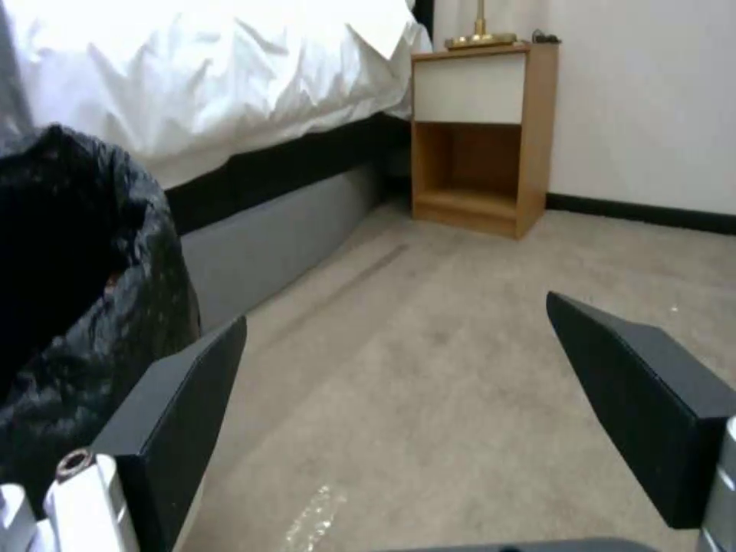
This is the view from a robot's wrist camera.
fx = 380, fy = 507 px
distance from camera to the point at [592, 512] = 476mm
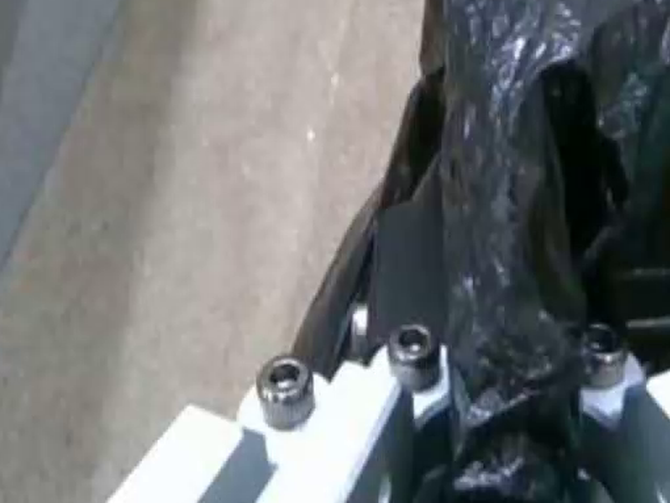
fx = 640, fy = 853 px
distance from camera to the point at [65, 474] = 525mm
